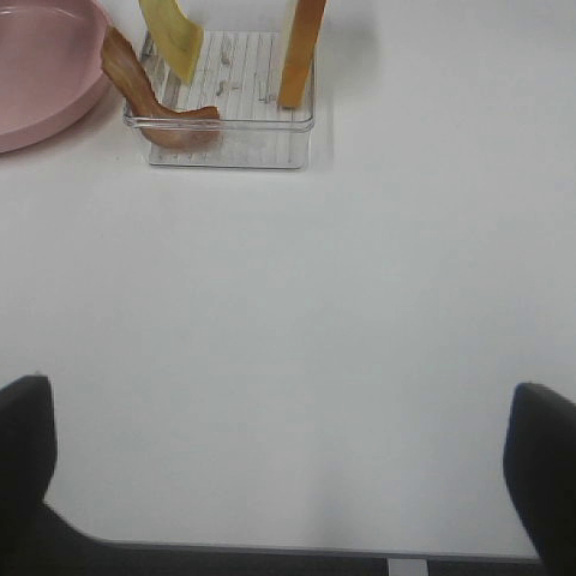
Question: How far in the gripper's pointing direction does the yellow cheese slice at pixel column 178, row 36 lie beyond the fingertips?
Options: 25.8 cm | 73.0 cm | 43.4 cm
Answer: 43.4 cm

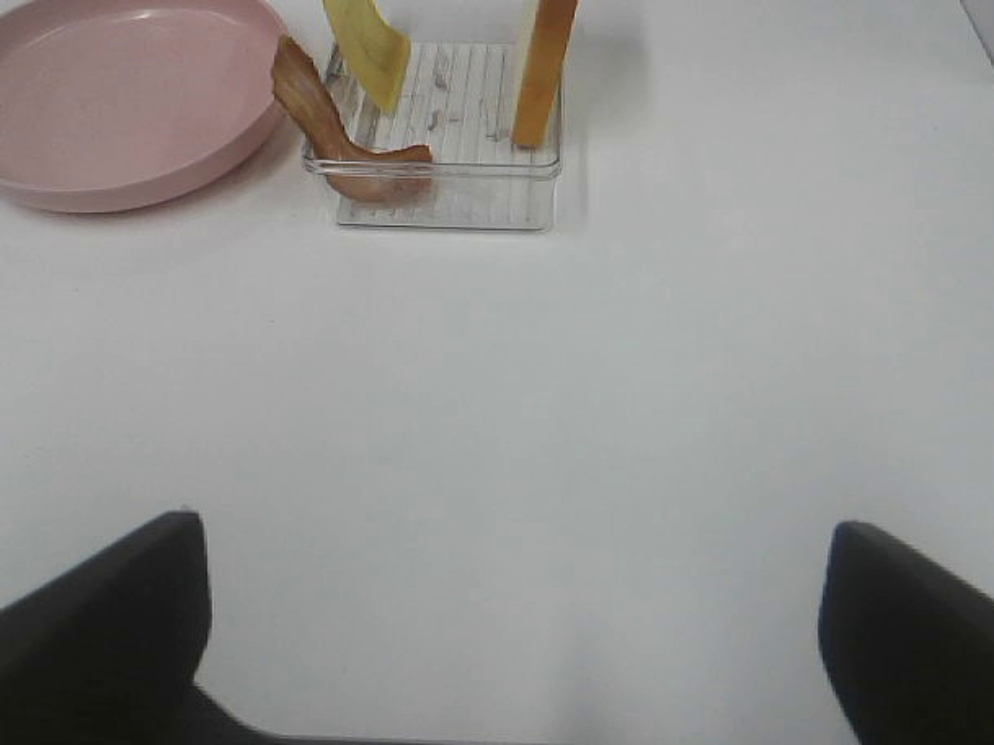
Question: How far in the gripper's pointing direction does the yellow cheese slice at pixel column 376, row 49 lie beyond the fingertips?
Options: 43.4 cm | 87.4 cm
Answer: 43.4 cm

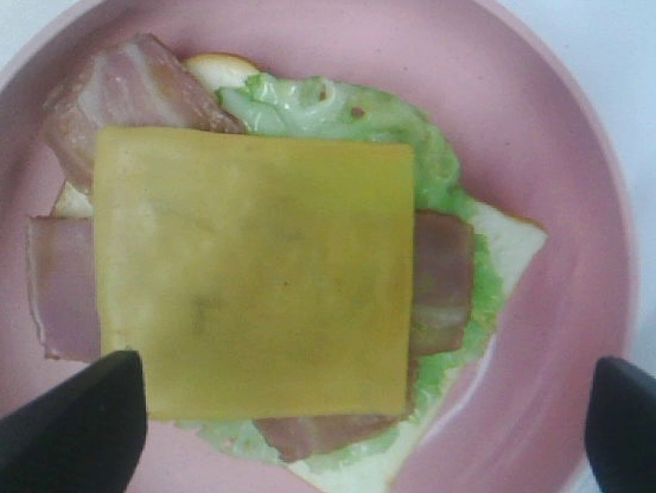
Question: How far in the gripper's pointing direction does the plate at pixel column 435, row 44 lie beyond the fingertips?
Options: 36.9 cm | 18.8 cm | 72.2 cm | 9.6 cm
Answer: 9.6 cm

